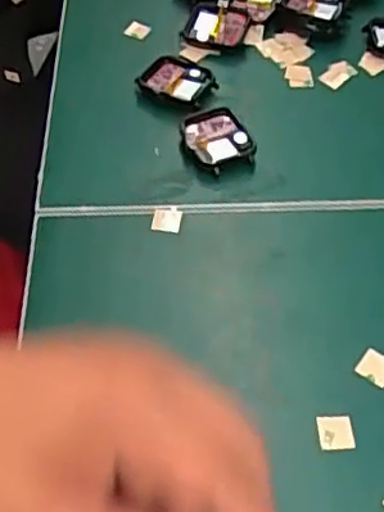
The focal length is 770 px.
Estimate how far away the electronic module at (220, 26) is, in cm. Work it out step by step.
Opposite edges: (184, 26), (250, 26)
Real size ≈ 4.6 cm
Apparent size = 250 - 184 = 66 px
Distance = focal length × real size / apparent size = 770 × 4.6 / 66 = 53.7 cm
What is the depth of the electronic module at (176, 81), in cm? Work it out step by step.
Opposite edges: (146, 68), (208, 94)
Real size ≈ 4.4 cm
Apparent size = √((208 - 146)² + (94 - 68)²) = 67 px
Distance = focal length × real size / apparent size = 770 × 4.4 / 67 = 50.6 cm
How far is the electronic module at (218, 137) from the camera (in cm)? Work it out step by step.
Opposite edges: (180, 145), (256, 145)
Real size ≈ 4.6 cm
Apparent size = 256 - 180 = 76 px
Distance = focal length × real size / apparent size = 770 × 4.6 / 76 = 46.6 cm
